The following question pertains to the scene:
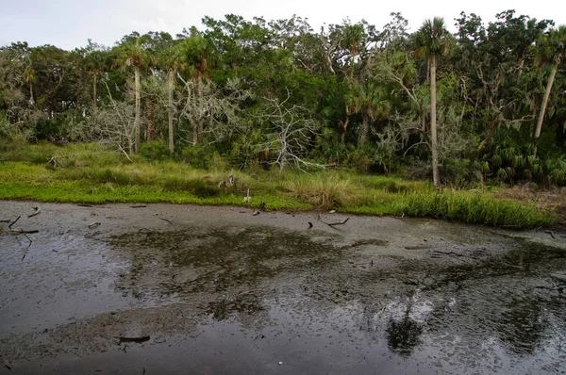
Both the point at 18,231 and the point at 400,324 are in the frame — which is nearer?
the point at 400,324

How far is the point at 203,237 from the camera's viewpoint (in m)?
8.82

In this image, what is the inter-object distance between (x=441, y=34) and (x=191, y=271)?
59.0 ft

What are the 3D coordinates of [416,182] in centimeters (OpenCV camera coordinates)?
(662, -26, 1897)

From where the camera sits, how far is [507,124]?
22453 mm

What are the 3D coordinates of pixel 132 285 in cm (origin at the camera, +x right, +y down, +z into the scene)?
(-235, 153, 599)

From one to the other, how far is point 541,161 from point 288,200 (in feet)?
50.5

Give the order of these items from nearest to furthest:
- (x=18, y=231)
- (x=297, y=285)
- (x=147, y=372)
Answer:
(x=147, y=372) → (x=297, y=285) → (x=18, y=231)

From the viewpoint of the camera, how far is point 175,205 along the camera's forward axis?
40.5ft

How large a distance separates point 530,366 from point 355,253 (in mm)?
4084

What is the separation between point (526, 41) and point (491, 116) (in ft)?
25.2

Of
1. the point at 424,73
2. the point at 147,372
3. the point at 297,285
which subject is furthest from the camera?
the point at 424,73

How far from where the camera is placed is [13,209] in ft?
34.7

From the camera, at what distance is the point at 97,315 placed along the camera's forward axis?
16.4 feet

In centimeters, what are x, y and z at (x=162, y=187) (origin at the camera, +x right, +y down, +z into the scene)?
(-444, 2, 1412)

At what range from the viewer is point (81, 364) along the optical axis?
3.99 m

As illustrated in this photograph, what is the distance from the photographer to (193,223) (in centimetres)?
1012

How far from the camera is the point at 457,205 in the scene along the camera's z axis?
40.0 ft

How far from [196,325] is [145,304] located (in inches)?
37.3

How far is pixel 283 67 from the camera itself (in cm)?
2289

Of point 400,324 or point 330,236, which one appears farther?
point 330,236

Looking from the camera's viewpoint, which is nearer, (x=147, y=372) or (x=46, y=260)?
(x=147, y=372)

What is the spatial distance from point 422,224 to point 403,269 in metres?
4.51
